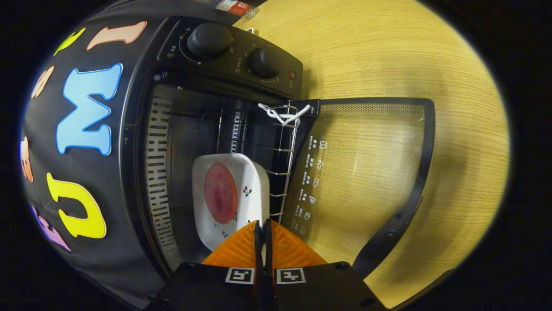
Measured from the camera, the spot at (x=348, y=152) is 0.159 m away.
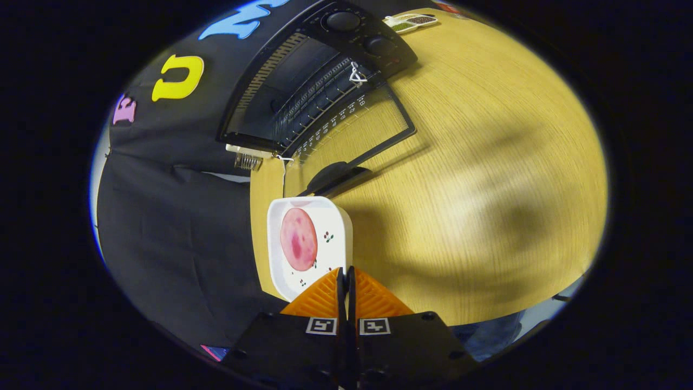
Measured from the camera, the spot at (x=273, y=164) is 0.459 m away.
